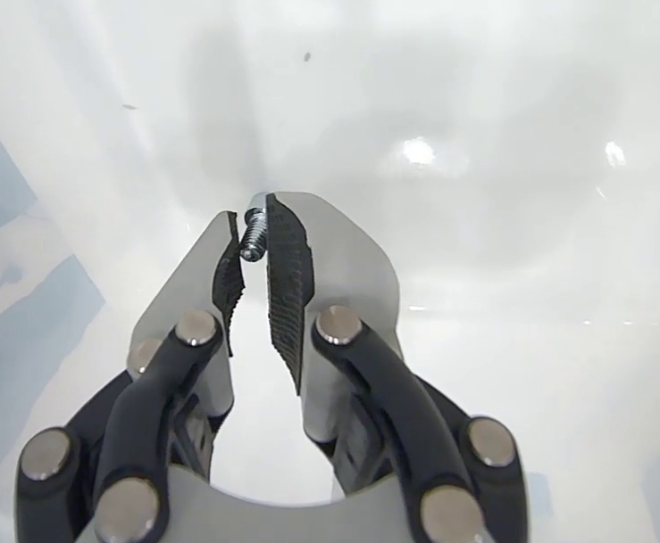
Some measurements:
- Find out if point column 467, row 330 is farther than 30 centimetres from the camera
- No
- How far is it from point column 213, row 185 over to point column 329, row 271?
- Looks like 5.3 centimetres.
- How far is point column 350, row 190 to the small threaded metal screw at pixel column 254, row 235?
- Close to 3.2 centimetres.
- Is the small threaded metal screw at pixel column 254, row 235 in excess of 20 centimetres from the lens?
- No
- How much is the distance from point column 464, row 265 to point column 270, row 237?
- I'd say 6.6 centimetres.
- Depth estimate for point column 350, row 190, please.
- About 12.6 centimetres.
